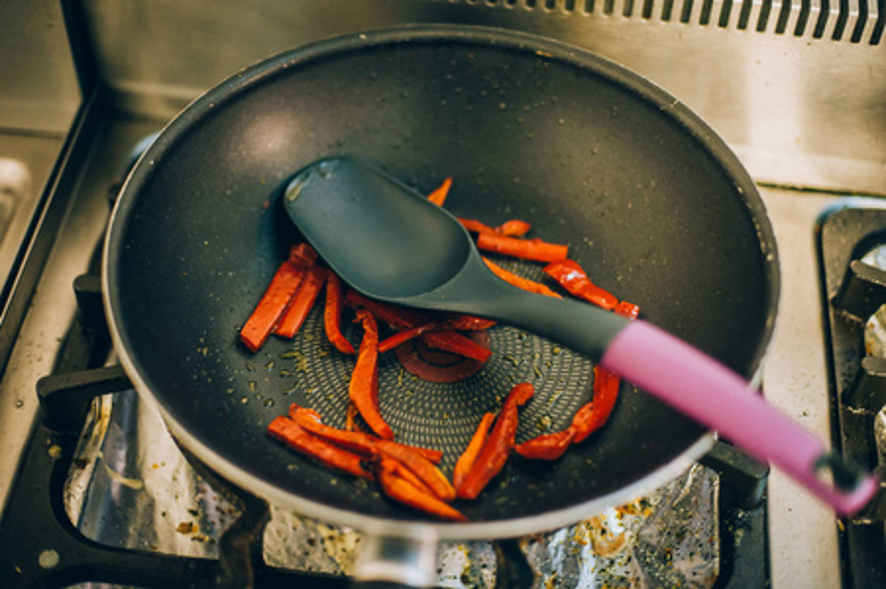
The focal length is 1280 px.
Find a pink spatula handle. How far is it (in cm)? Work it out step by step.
Pixel: (733, 411)
Edges: (615, 336), (869, 499)
Span in pixels = √((869 − 615)² + (499 − 336)²) = 302 px
Actual span ≈ 10.8 cm
Depth = focal length × actual span ÷ span in pixels = 1280 × 10.8 ÷ 302 = 45.8 cm
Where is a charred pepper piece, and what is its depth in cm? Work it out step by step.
Pixel: (368, 377)
Edges: (364, 311), (378, 434)
Span in pixels = √((378 − 364)² + (434 − 311)²) = 124 px
Actual span ≈ 5.5 cm
Depth = focal length × actual span ÷ span in pixels = 1280 × 5.5 ÷ 124 = 56.8 cm
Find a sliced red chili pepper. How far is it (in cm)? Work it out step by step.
Pixel: (350, 434)
Edges: (289, 417), (441, 460)
Span in pixels = √((441 − 289)² + (460 − 417)²) = 158 px
Actual span ≈ 6.7 cm
Depth = focal length × actual span ÷ span in pixels = 1280 × 6.7 ÷ 158 = 54.3 cm
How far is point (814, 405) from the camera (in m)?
0.586
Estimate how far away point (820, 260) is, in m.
0.627
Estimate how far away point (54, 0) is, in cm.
62.8
